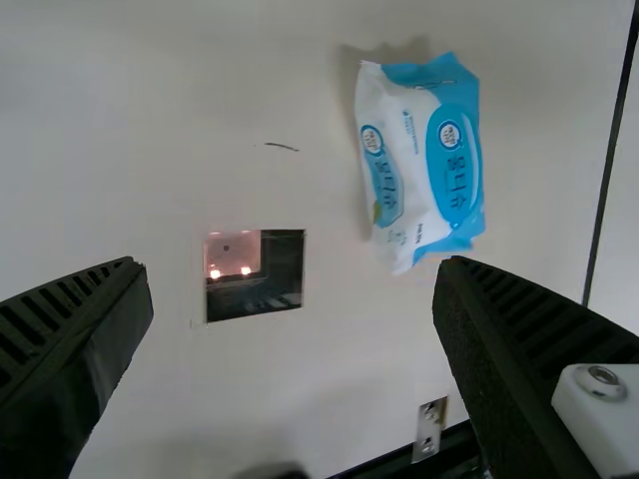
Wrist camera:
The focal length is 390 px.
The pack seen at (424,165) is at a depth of 24 cm.
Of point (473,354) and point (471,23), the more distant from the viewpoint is point (471,23).
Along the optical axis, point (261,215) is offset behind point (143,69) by 5 cm.
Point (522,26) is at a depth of 34 cm.
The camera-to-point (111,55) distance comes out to 20 cm.
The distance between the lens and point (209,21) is 22 cm.
